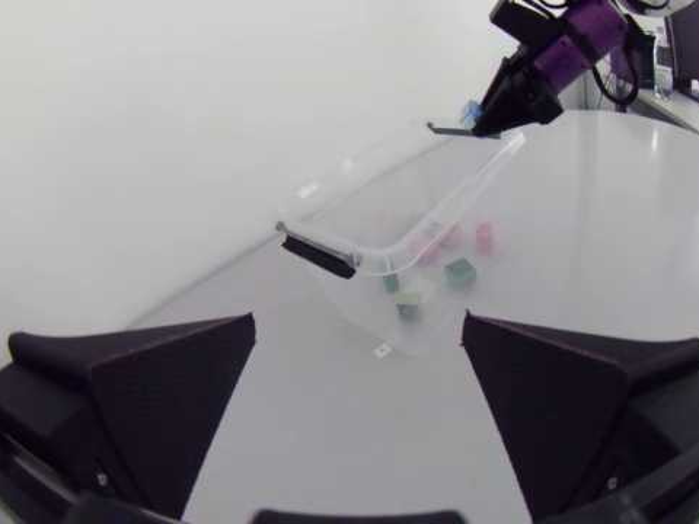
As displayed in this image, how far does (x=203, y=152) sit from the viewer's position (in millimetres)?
524

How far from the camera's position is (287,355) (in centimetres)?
41.8

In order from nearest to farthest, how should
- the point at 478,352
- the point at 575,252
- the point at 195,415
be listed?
the point at 195,415 → the point at 478,352 → the point at 575,252

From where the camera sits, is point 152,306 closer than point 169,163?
No

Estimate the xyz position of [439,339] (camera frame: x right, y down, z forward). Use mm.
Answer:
(104, 92, 368)

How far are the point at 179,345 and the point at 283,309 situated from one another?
0.44m

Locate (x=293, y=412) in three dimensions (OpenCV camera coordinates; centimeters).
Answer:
(-6.5, 17.4, 34.9)

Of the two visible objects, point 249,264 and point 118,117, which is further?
point 249,264

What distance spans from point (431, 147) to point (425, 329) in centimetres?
27.0

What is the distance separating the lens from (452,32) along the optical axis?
0.67 metres

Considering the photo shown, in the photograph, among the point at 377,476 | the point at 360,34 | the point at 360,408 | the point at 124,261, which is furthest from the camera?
the point at 360,34

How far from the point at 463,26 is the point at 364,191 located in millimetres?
647

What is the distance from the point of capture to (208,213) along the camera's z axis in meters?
0.58

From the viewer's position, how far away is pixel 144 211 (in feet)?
1.67

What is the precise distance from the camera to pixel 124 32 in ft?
1.13

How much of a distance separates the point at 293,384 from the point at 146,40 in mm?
573

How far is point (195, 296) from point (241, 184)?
0.23 meters

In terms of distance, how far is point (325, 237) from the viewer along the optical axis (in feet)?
0.92

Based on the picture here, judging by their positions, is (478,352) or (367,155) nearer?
(478,352)

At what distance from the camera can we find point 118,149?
1.429 feet

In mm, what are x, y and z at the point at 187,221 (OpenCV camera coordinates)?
(-304, -71, 562)

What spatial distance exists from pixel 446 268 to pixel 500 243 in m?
0.14

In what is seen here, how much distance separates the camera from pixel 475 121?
0.30m
